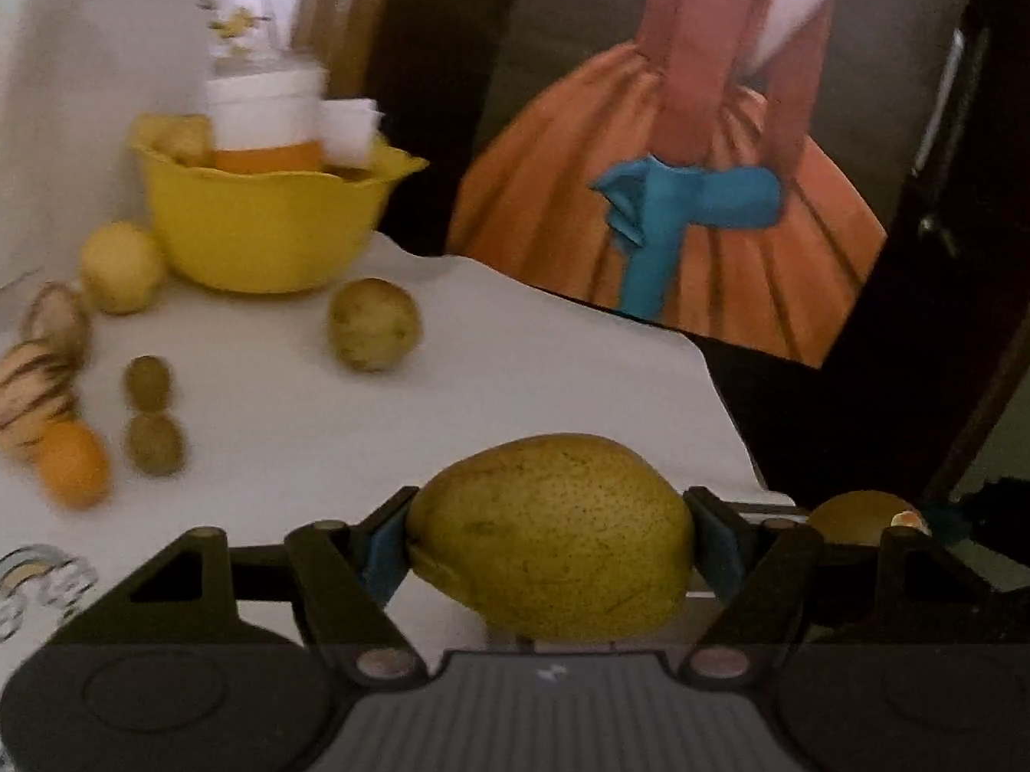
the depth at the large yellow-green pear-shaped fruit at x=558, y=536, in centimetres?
It's 11.1 cm away.

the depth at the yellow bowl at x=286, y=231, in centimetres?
It's 30.9 cm away.

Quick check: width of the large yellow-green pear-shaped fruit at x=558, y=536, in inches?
That'd be about 2.6 in.

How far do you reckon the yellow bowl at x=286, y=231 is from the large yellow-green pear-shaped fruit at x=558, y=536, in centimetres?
About 27.9 cm.

